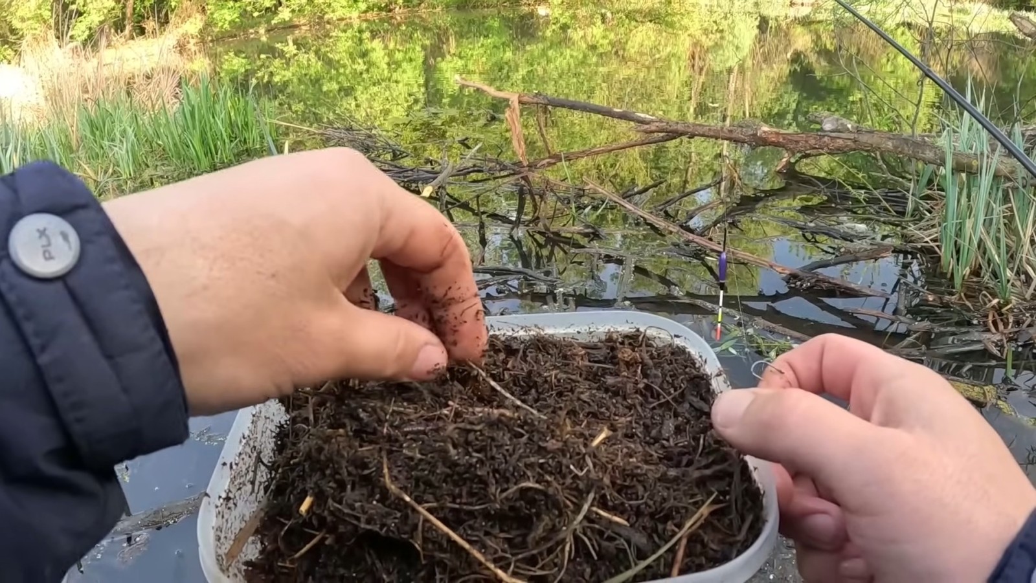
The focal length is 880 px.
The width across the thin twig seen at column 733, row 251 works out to 0.02 m.
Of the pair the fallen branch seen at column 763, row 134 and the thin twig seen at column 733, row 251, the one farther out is the fallen branch.
